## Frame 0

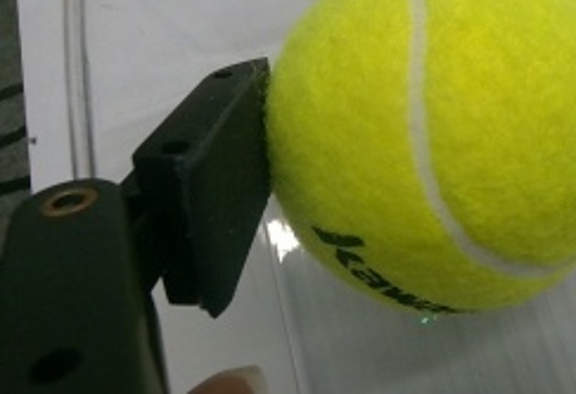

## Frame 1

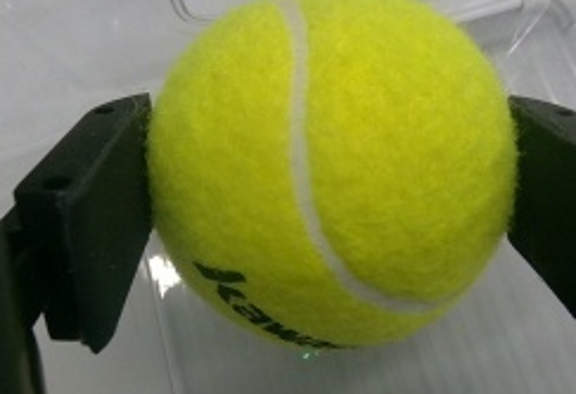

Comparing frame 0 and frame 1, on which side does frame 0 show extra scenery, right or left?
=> left
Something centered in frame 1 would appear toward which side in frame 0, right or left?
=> right
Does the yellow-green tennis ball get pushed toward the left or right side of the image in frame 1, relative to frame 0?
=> left
